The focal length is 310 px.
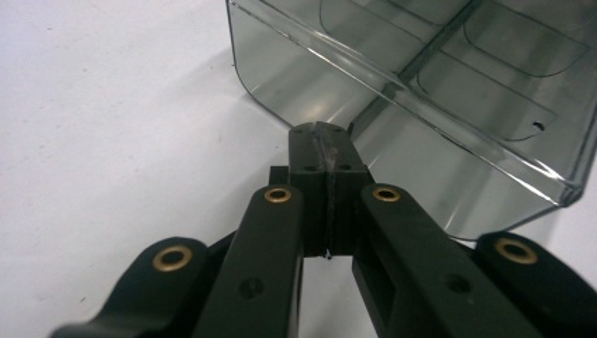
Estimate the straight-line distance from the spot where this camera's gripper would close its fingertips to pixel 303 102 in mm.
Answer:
40

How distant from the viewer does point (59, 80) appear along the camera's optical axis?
0.137 meters

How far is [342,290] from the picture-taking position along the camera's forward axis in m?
0.103

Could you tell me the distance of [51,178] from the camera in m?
0.114

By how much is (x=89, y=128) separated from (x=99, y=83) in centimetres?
2.6

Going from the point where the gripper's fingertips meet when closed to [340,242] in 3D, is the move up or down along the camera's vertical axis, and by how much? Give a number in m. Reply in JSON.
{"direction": "down", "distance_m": 0.025}

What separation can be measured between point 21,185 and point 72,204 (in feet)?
0.070

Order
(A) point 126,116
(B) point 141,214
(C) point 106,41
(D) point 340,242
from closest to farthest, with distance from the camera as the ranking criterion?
1. (D) point 340,242
2. (B) point 141,214
3. (A) point 126,116
4. (C) point 106,41

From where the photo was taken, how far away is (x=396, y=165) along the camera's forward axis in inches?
5.07

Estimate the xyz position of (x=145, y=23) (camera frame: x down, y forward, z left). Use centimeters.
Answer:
(-7.8, 16.2, 8.2)

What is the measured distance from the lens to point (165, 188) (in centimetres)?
11.6

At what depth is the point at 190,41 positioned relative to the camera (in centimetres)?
15.8

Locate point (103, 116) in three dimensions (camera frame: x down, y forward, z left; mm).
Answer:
(-23, 130, 83)

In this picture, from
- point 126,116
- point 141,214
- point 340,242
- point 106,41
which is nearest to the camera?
point 340,242

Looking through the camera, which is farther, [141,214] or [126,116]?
[126,116]

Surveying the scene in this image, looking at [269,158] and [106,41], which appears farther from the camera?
[106,41]

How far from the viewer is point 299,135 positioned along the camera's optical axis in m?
0.105

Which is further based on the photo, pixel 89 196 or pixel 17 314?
pixel 89 196

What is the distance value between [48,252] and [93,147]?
0.139 ft

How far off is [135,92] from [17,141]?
0.048 meters

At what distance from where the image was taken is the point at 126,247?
0.341 feet

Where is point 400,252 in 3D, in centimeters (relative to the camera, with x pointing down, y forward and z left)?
(1.6, 5.8, -1.9)

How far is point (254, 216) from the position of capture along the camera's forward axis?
0.229ft

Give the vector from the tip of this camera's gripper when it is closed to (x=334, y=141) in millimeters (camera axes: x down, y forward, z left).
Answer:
(-4, -8, -7)

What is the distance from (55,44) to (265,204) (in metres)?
0.151

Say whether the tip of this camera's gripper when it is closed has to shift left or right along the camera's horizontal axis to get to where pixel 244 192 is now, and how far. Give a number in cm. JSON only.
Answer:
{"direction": "left", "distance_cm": 2.6}
